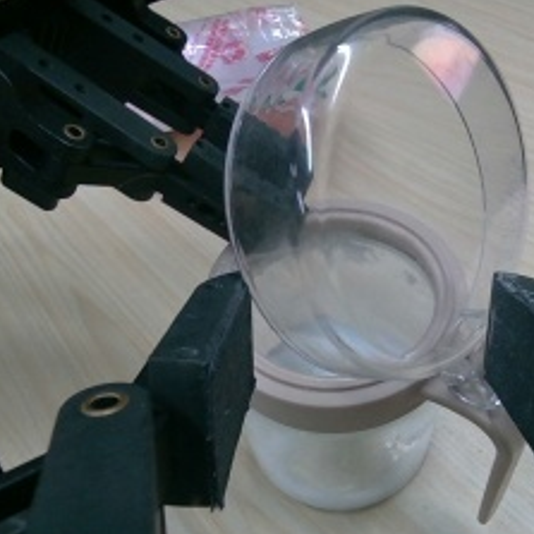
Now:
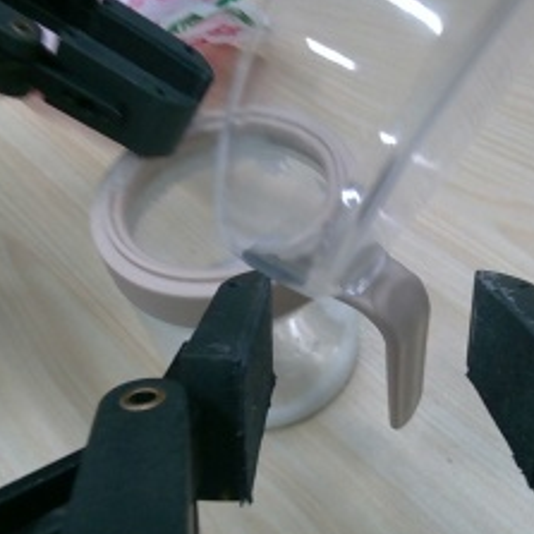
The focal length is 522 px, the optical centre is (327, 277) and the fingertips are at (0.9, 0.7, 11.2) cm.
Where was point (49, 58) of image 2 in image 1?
[177, 167]
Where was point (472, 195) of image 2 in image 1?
out of view
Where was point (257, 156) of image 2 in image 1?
[343, 247]
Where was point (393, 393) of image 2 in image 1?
[490, 496]
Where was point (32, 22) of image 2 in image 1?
[163, 130]
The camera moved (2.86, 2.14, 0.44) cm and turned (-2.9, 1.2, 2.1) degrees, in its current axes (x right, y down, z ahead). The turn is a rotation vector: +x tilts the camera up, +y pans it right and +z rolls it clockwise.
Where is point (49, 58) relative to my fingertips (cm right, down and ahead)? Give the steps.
In image 1: (177, 167)
Lens distortion: small
Without the rotation = (177, 167) rotated by (2.9, -1.2, -2.1) degrees = (159, 144)
Shift in x = 159 − 49 = 110 px
Pixels from centre = 159 − 327 = -168 px
Depth = (focal length × move right − pixels from centre × move ahead) ÷ shift = (522 × 2.86 − (-168) × 0.44) ÷ 110 = (1492.92 − (-73.92)) ÷ 110 = 1566.84 ÷ 110 = 14.2 cm
Right of the camera = (x − centre x) × depth ÷ focal length = (49 − 327) × 14.2 ÷ 522 = -7.6 cm
Down from the camera = (y − centre y) × depth ÷ focal length = (58 − 277) × 14.2 ÷ 522 = -6.0 cm
From the fingertips = (right, down, depth) − fingertips = (-7.6, -6.0, 14.2) − (0.9, 0.7, 11.2) = (-8.5, -6.7, 3.0) cm
Between the fingers? no
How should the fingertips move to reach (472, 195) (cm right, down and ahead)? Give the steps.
In image 1: out of view, so can't triangulate
Depth ≈ 27.8 cm
Right of the camera = (x − centre x) × depth ÷ focal length = (472 − 327) × 27.8 ÷ 522 = 7.7 cm
Down from the camera = (y − centre y) × depth ÷ focal length = (195 − 277) × 27.8 ÷ 522 = -4.4 cm
From the fingertips = (right, down, depth) − fingertips = (7.7, -4.4, 27.8) − (0.9, 0.7, 11.2) = (6.8, -5.1, 16.6) cm
Between the fingers? no
